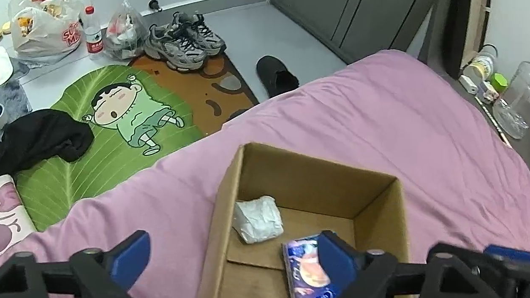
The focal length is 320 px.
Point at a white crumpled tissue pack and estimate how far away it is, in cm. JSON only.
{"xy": [258, 219], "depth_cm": 29.0}
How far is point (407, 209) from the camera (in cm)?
35.5
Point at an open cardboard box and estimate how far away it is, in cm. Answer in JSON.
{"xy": [382, 212], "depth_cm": 27.8}
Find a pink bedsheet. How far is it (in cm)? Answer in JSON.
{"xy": [407, 115], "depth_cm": 44.6}
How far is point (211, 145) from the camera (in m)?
0.375
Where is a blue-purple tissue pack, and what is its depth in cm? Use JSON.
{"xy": [307, 276], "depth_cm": 26.8}
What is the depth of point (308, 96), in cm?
44.4
